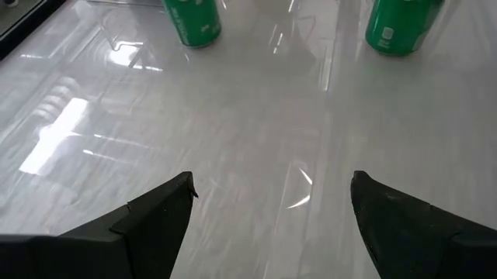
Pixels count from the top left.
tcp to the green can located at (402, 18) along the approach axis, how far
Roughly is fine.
19 centimetres
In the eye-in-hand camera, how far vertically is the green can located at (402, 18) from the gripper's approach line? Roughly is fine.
Up by 9 centimetres
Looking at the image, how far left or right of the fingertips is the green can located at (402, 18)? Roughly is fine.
Right by 15 centimetres
